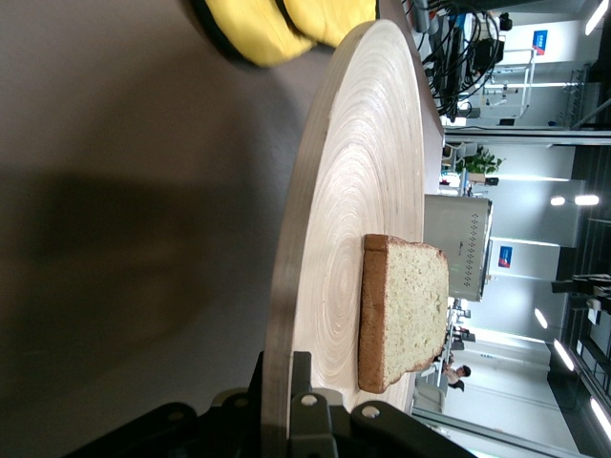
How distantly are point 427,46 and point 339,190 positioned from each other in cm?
81.4

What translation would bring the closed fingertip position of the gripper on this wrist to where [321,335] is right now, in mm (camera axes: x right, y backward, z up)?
(17, -21, 11)

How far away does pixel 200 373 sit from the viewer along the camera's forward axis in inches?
8.40

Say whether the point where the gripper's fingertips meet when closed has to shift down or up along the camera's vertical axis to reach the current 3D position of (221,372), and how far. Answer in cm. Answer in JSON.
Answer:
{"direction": "down", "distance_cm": 2.5}

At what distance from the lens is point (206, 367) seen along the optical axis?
0.714 feet

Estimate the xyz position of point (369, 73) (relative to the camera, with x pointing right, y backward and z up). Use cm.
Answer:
(3.3, -19.8, 8.6)

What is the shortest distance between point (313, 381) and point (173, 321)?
7.7 cm

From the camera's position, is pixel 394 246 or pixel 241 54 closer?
pixel 241 54

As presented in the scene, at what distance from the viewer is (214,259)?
214 mm

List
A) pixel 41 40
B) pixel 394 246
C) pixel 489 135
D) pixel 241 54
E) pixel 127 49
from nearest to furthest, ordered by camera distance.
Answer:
pixel 41 40
pixel 127 49
pixel 241 54
pixel 394 246
pixel 489 135

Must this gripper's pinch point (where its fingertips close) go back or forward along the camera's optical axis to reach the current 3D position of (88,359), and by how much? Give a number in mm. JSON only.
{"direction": "back", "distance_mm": 19}

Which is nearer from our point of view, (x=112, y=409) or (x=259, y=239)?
(x=112, y=409)

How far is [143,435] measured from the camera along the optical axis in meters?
0.101

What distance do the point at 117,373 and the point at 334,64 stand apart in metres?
0.156

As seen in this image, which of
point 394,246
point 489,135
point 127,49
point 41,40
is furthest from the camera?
point 489,135

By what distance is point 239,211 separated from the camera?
231 millimetres

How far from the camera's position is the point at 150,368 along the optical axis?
177mm

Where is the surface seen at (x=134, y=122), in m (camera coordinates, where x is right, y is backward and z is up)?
(-0.073, -0.153, 0.046)

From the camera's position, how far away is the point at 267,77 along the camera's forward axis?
24.5cm

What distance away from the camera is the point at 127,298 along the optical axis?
0.524ft

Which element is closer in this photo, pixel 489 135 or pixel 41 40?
pixel 41 40

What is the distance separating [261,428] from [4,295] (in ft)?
0.300

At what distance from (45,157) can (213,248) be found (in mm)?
101

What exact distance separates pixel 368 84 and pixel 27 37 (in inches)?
5.88

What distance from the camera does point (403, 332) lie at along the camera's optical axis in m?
0.267

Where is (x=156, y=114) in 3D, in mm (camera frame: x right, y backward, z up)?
(-68, -163, 53)

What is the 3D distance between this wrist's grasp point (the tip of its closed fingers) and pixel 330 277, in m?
0.055
